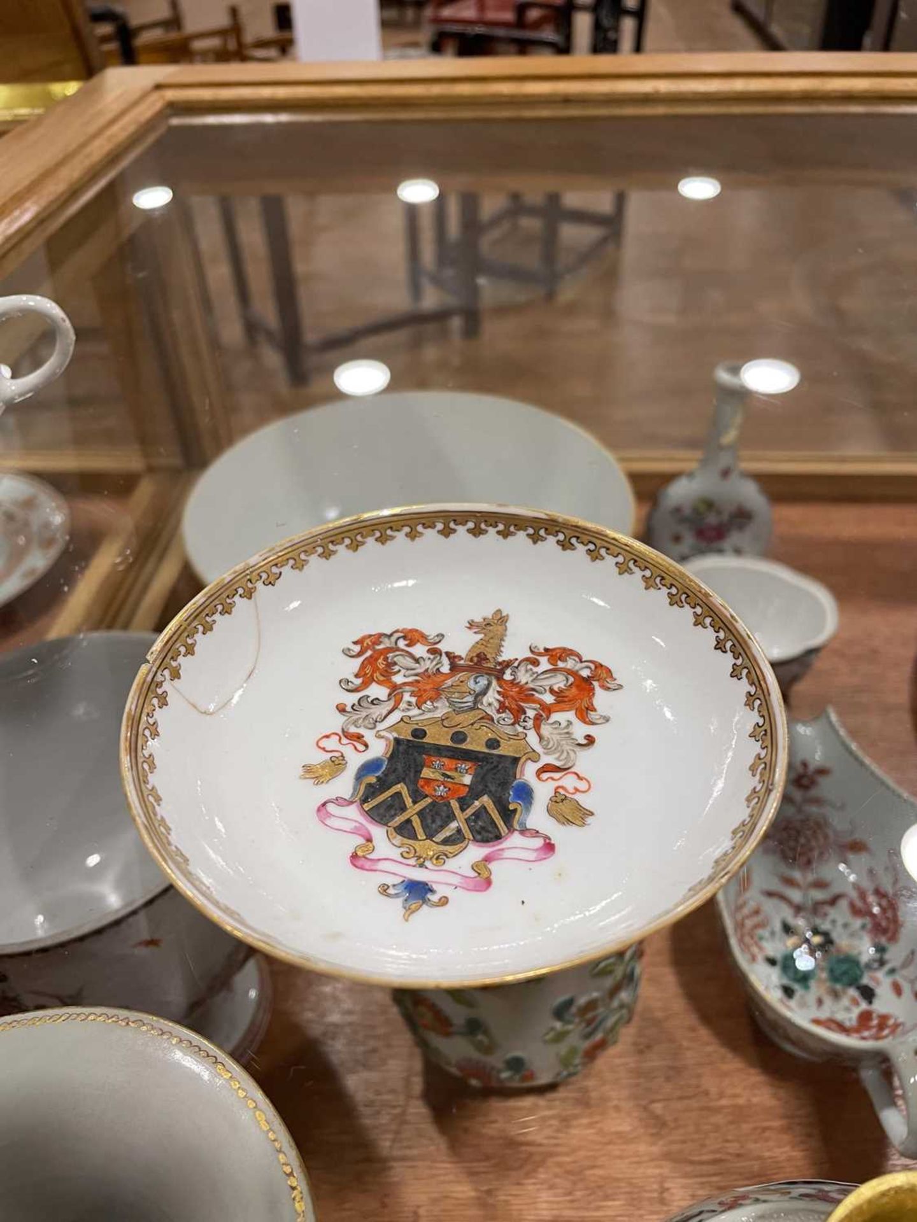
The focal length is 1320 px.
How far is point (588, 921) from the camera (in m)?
0.272
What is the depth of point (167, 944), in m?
0.321
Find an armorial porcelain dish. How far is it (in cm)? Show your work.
Position in the image: (454, 746)
Endpoints: (126, 760), (781, 731)
Size in the image = √((781 - 126)² + (760 - 731)²) = 656 px
Real size ≈ 15.2 cm
Depth = focal length × real size / size in the image = 1320 × 15.2 / 656 = 30.6 cm
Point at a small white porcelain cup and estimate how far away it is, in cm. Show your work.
Position in the image: (774, 609)
Endpoints: (697, 556), (819, 650)
Size in the image = √((819 - 697)² + (650 - 556)²) = 154 px
Real size ≈ 5.6 cm
Depth = focal length × real size / size in the image = 1320 × 5.6 / 154 = 48.0 cm
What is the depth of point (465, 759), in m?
0.314
